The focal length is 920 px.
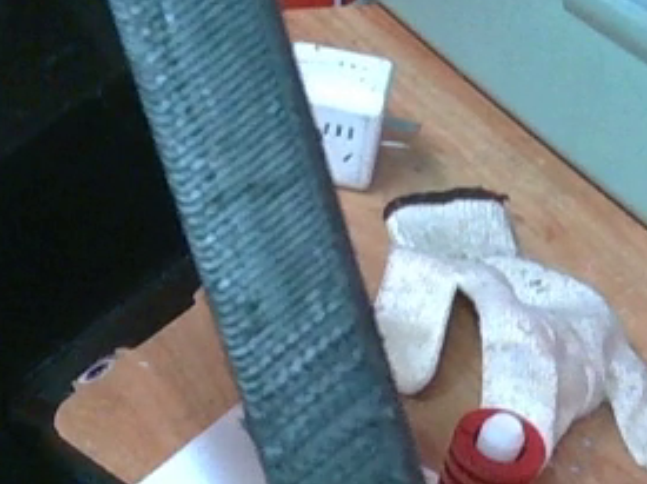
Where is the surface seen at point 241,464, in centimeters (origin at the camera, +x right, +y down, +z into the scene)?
(-3.0, 8.1, 32.6)

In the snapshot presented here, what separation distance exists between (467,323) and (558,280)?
5.0 centimetres

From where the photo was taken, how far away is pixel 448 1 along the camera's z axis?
2.042ft

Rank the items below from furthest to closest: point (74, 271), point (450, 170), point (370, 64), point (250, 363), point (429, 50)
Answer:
point (429, 50) → point (450, 170) → point (370, 64) → point (74, 271) → point (250, 363)

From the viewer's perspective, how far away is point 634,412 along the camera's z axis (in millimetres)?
385

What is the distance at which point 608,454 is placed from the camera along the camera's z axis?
0.37 metres

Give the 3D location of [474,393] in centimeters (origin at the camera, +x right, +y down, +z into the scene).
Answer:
(6.6, 6.6, 39.1)

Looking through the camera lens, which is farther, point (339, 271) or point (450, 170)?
point (450, 170)

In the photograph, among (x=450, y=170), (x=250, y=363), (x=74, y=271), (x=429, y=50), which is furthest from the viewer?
(x=429, y=50)

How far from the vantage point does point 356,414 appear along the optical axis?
57 millimetres

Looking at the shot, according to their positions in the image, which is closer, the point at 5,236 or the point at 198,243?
the point at 198,243

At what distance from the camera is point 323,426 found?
0.06 metres

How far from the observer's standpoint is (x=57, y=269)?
0.12 m

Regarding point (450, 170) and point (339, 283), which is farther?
point (450, 170)

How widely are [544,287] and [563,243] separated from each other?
0.07 metres

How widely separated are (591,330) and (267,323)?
36.0 centimetres

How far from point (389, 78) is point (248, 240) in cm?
45.3

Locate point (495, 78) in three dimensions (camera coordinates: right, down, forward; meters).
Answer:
(0.111, -0.104, 0.599)

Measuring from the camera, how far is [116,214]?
118 millimetres

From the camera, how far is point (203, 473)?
321 mm

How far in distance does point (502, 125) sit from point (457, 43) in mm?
71

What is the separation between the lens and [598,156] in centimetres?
53.0

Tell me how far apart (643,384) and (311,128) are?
0.37 meters
